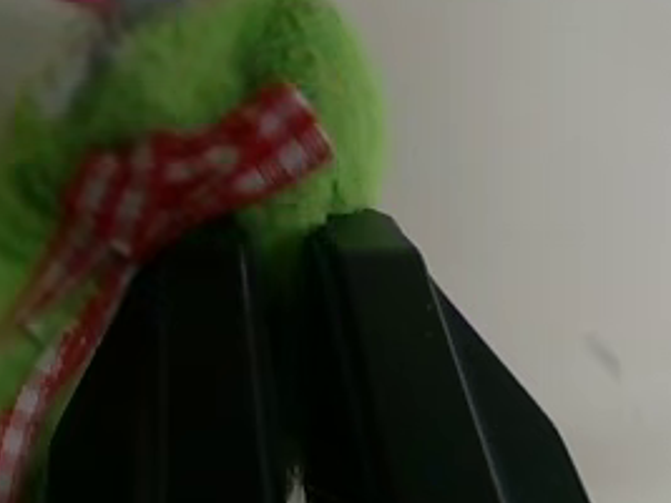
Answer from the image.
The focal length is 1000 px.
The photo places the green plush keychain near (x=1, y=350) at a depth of 3.3 inches.
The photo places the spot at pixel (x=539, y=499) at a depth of 2.7 inches.
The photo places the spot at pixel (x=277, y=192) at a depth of 3.3 inches.
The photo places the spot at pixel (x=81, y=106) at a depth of 3.3 inches.
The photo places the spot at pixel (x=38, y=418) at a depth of 3.3 inches.
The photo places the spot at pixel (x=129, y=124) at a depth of 3.3 inches.
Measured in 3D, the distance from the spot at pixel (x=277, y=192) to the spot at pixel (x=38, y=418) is 1.1 inches.
